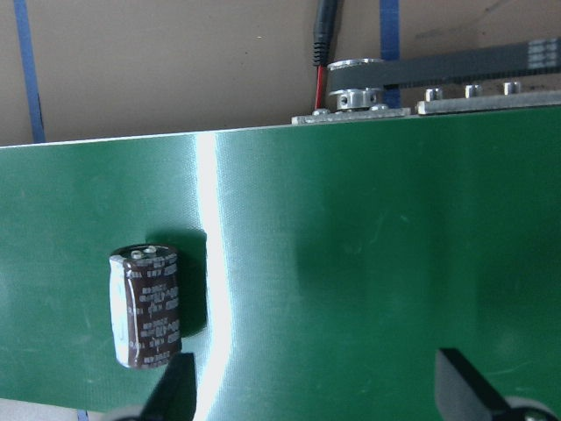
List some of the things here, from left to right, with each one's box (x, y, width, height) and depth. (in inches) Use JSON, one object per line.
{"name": "brown cylindrical capacitor", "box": [110, 245, 71, 123], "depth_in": 7.4}
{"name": "black power connector", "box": [313, 0, 25, 67], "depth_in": 8.7}
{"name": "metal pulley", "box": [328, 58, 59, 53], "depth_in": 7.5}

